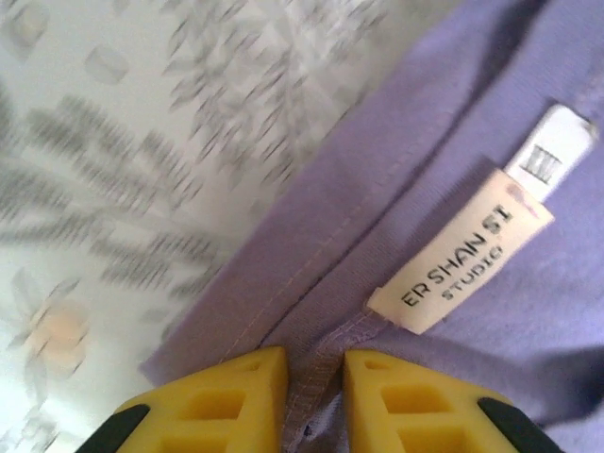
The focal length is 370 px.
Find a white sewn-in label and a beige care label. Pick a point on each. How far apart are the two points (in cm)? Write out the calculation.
White sewn-in label: pixel (562, 137), depth ≈ 8.7 cm
Beige care label: pixel (502, 217), depth ≈ 8.6 cm
Gap in the image plane ≈ 2.4 cm
Depth gap = 8.7 - 8.6 = 0.1 cm
Distance = √(gap in the image plane² + depth gap²) = √(2.4² + 0.1²) = 2.4 cm
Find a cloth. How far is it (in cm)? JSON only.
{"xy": [410, 156], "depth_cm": 8.5}
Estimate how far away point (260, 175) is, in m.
0.088
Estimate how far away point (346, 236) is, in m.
0.088
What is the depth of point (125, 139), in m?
0.083
